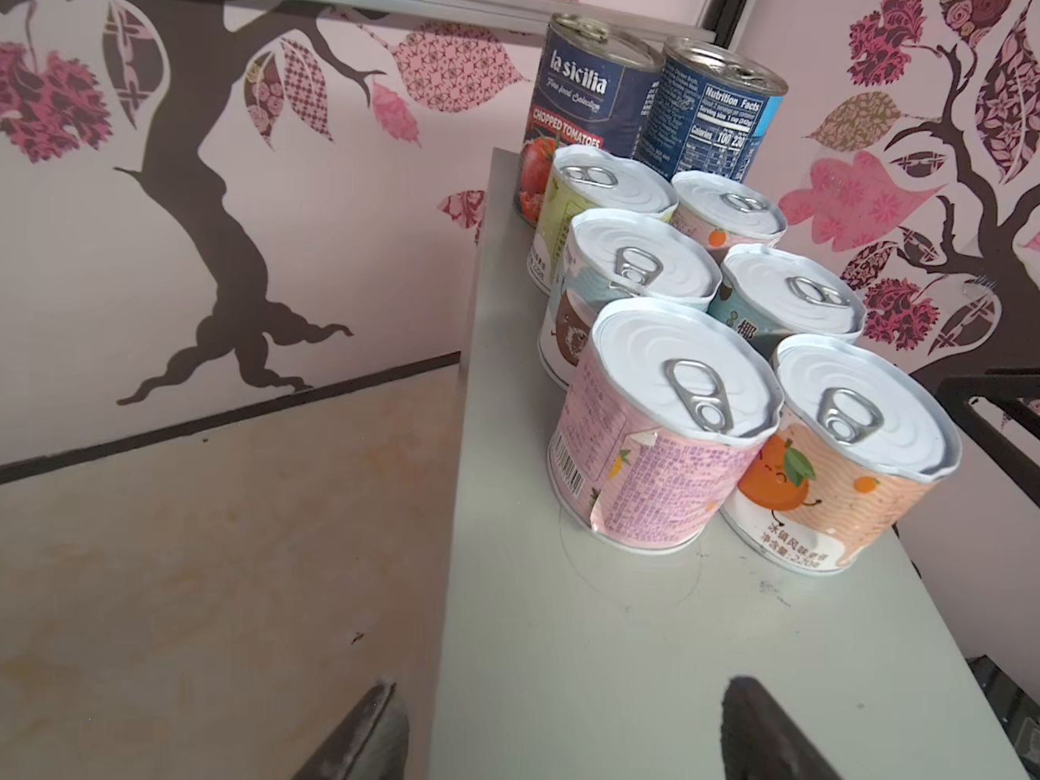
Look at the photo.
- width of the pink-labelled can at (x=668, y=424) (mm)? A rough figure will do. Just the number.
= 67
- What's the real length of the pink-labelled can at (x=668, y=424), longest dimension (mm)? A rough figure will do. Just the number.
= 95
